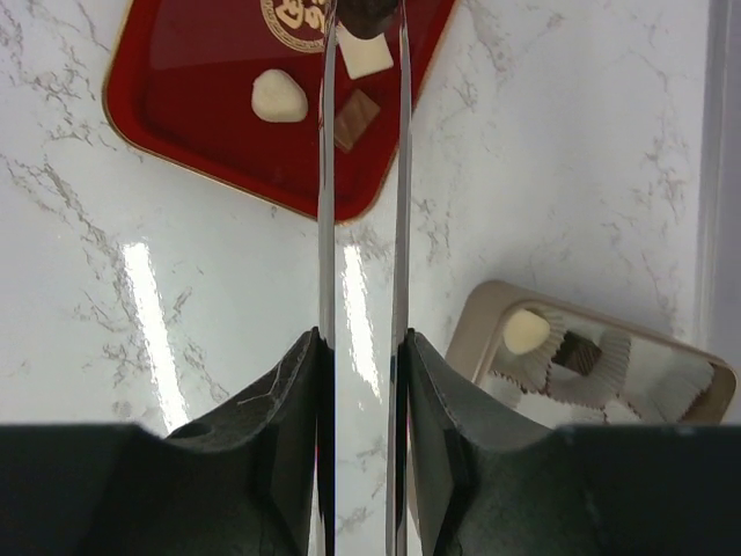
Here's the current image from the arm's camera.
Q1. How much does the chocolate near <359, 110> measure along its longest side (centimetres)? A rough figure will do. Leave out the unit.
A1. 3

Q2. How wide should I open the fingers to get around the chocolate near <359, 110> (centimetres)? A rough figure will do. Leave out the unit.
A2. 2

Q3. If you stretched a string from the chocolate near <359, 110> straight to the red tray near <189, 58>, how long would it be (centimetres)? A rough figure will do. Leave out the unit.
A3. 11

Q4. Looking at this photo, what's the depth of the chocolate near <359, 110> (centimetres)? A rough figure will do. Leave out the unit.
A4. 27

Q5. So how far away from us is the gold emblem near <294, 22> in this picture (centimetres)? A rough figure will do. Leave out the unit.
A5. 27

